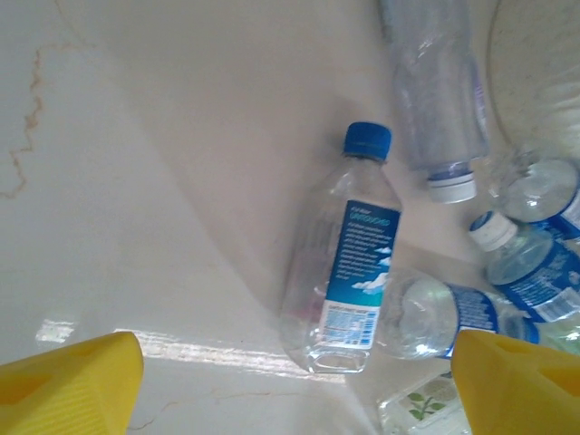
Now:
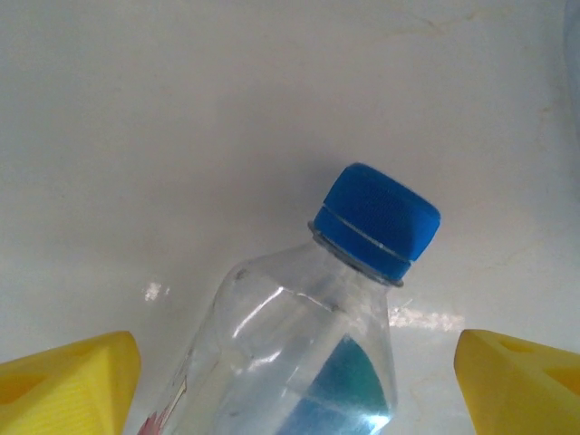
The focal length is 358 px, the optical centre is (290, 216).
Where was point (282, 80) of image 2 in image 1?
[277, 75]
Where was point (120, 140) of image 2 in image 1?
[196, 84]
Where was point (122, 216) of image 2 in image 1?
[188, 122]
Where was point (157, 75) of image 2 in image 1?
[221, 59]
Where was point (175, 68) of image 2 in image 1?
[230, 58]
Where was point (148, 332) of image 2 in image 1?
[185, 192]
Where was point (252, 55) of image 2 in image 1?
[265, 62]
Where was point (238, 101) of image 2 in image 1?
[256, 80]
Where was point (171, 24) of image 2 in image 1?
[232, 39]
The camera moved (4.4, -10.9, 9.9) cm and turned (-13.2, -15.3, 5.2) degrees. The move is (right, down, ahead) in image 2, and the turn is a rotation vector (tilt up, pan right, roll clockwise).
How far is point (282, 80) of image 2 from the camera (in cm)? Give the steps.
In image 1: (277, 75)
Lens distortion: small
With the camera's turn undone = (277, 75) rotated by (13.2, 15.3, -5.2) degrees = (360, -40)
Shift in y = -40 - 80 = -120 px
Pixels from centre = -40 - 216 = -256 px
Depth = (focal length · move down - pixels from centre · move ahead) / shift = (358 · (-10.9) - (-256) · 9.9) / (-120) = (-3902.2 - (-2534.4)) / (-120) = -1367.8 / (-120) = 11.4 cm
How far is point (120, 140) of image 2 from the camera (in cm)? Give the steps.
In image 1: (196, 84)
Lens distortion: small
With the camera's turn undone = (196, 84) rotated by (13.2, 15.3, -5.2) degrees = (273, -7)
Shift in x = 273 - 120 = 153 px
Pixels from centre = 273 - 290 = -17 px
Depth = (focal length · move right - pixels from centre · move ahead) / shift = (358 · 4.4 - (-17) · 9.9) / 153 = (1575.2 - (-168.3)) / 153 = 1743.5 / 153 = 11.4 cm
